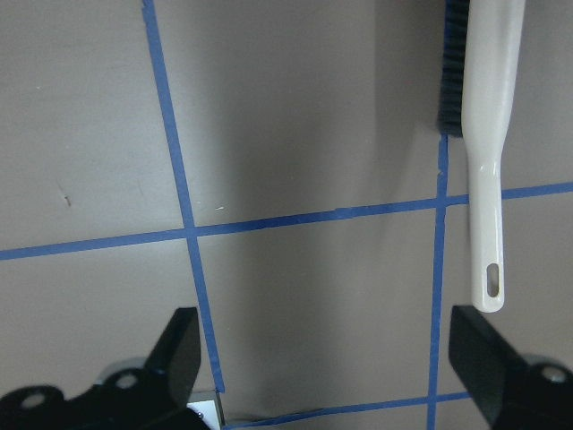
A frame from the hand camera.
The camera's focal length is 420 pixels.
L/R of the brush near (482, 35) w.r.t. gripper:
right
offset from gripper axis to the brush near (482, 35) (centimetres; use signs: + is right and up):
11.9, 13.4
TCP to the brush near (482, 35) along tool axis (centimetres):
17.3
